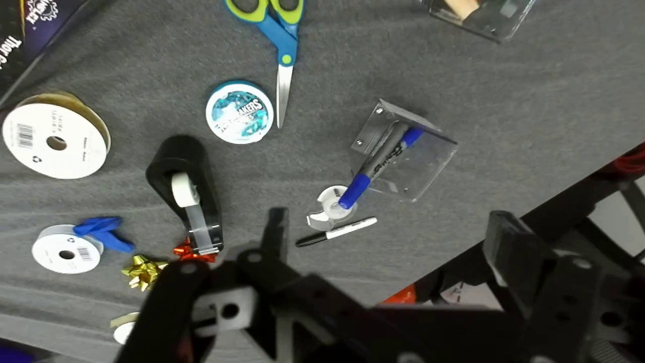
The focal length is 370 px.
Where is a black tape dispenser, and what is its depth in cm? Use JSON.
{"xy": [178, 172], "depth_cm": 43.8}
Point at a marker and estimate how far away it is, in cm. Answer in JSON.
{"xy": [312, 240], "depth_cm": 61.2}
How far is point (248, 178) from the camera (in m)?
0.515
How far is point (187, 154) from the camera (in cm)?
42.3
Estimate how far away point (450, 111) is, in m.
0.509
